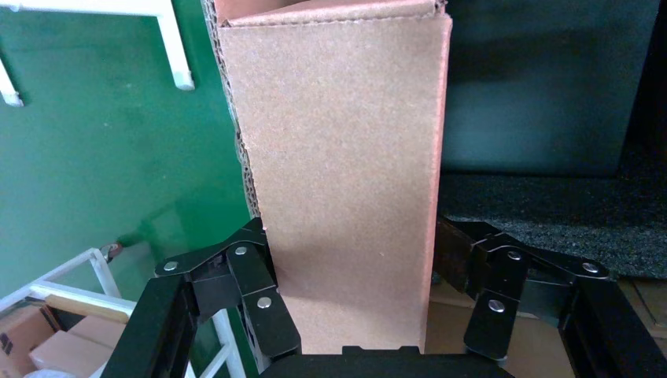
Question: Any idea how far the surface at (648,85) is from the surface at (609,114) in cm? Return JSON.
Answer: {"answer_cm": 3.1}

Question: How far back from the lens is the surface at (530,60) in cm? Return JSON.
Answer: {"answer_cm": 29.1}

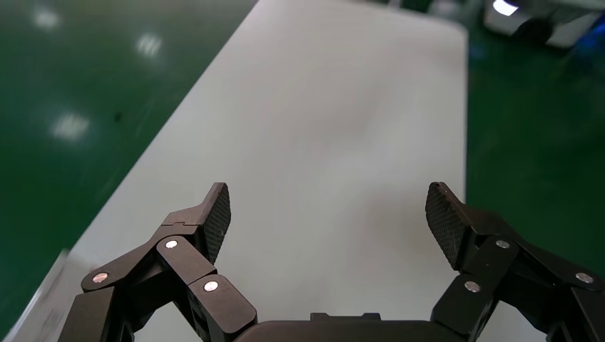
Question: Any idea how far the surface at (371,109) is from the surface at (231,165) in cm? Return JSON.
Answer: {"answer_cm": 32.6}

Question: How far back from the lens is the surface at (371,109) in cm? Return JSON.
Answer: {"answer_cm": 67.1}

